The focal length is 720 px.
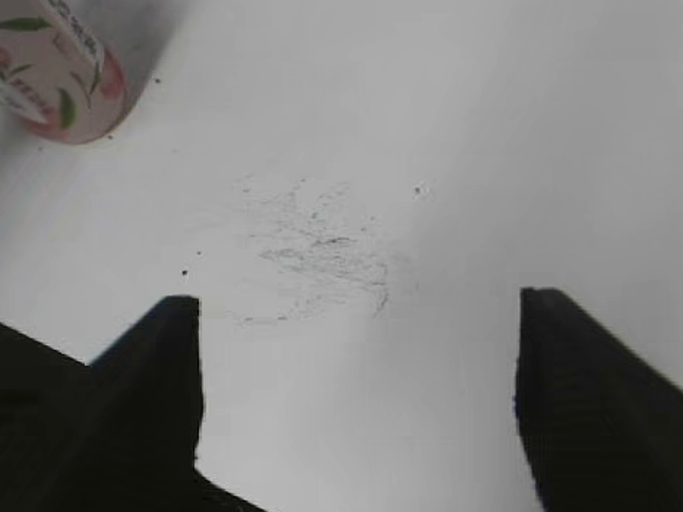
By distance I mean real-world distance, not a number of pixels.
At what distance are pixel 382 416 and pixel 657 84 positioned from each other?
0.251 metres

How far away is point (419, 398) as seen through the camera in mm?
388

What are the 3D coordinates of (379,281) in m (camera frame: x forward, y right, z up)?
(0.401, 0.021, -0.014)

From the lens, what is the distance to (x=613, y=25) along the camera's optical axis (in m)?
0.426

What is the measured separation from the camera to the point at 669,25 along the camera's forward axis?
0.424 metres

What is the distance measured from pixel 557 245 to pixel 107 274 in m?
0.252

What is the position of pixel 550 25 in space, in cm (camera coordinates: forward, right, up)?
(42.8, 12.8, 14.1)

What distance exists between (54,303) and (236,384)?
0.110 metres

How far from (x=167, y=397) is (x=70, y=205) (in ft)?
1.122

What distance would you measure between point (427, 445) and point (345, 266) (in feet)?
0.340

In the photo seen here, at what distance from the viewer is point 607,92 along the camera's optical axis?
41.7 centimetres

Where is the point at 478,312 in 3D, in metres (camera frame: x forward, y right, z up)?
(0.395, 0.076, -0.031)

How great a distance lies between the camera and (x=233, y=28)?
43.7cm

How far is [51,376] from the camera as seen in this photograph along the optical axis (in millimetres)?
406

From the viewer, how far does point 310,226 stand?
0.409 m

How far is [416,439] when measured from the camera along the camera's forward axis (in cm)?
38.4

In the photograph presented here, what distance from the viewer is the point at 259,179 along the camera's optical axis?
0.416 metres

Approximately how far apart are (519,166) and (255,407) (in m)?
0.200

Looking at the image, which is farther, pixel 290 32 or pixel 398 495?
pixel 290 32

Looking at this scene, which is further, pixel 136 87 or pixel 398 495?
pixel 136 87
